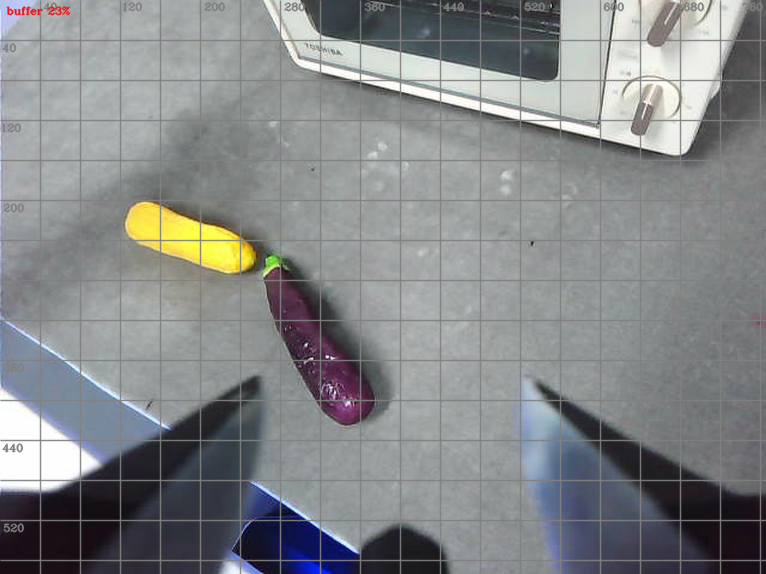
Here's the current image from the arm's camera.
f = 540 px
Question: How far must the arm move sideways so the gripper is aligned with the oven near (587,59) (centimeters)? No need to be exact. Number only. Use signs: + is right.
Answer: +13

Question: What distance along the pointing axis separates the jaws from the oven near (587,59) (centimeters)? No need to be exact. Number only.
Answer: 28

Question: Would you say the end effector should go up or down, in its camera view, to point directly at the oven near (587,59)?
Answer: up

